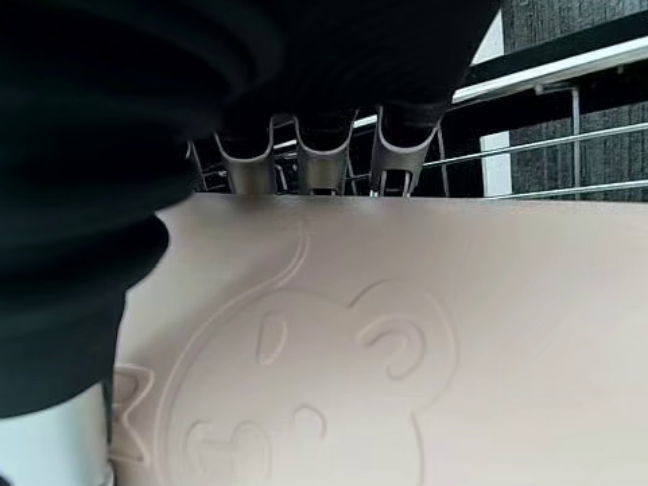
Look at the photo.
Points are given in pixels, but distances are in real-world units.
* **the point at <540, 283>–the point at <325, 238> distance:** 4.5 cm
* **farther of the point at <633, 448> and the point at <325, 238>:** the point at <325, 238>
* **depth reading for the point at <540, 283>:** 8.8 cm
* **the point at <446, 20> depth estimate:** 7.4 cm
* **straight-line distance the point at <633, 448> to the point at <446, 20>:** 7.8 cm
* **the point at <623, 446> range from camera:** 7.4 cm
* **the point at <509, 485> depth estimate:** 7.4 cm
